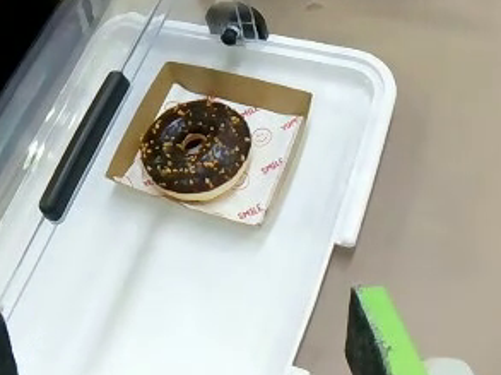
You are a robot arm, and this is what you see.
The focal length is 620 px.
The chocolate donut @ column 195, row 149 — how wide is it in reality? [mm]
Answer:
About 92 mm.
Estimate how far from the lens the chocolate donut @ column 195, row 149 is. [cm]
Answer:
About 51.3 cm.
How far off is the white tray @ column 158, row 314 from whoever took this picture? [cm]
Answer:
About 46.9 cm.
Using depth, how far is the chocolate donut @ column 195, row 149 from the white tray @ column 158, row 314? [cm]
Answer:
About 13.8 cm.
